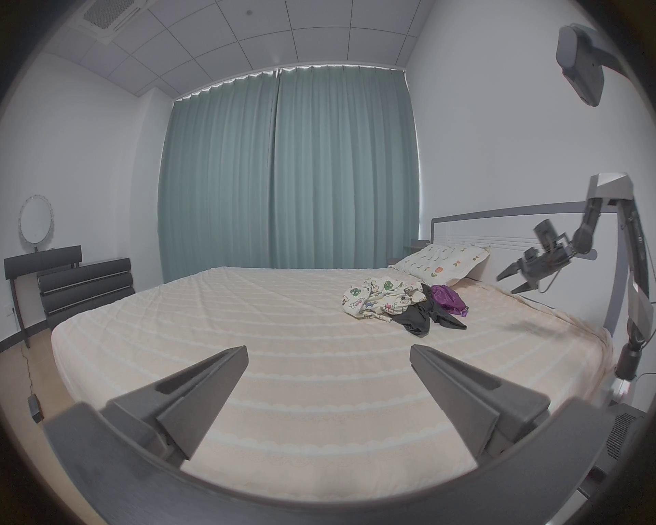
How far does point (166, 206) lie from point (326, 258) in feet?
7.406

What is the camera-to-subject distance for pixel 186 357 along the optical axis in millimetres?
327

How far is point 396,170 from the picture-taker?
1708 mm

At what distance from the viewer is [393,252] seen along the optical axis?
1.878m

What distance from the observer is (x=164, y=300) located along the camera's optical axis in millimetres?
639

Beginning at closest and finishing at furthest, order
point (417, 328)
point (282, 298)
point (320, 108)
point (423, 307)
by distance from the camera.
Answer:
point (417, 328)
point (423, 307)
point (282, 298)
point (320, 108)

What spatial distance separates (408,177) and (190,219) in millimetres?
2608

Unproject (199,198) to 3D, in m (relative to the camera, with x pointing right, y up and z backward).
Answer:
(-1.548, 0.773, -1.790)

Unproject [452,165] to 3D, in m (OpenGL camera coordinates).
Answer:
(0.985, 0.757, -1.100)

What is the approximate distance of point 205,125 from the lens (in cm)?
163.5

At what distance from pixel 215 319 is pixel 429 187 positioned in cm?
192.3

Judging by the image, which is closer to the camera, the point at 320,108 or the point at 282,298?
the point at 282,298

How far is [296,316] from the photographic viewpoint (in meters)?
0.606

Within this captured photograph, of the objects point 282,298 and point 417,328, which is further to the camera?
point 282,298

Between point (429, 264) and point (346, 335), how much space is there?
87.8 cm

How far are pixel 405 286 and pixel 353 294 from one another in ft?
0.741

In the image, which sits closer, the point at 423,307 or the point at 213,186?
the point at 423,307

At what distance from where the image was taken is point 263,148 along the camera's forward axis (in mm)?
1686

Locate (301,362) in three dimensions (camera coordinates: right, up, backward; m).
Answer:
(-0.058, -0.229, -0.372)

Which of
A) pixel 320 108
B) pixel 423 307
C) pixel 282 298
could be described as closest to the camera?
pixel 423 307

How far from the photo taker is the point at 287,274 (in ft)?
4.222

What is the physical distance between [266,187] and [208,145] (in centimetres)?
103.1

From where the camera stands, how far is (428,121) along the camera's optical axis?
1.306 metres
